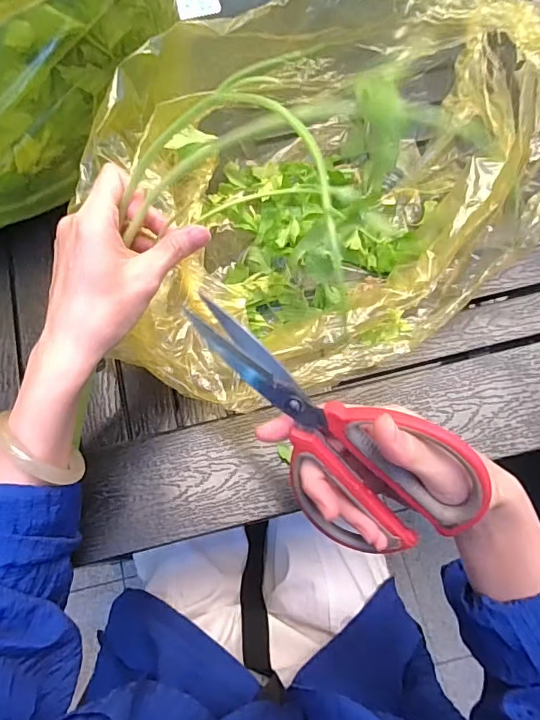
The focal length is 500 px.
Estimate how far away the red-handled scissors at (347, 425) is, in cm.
27.6
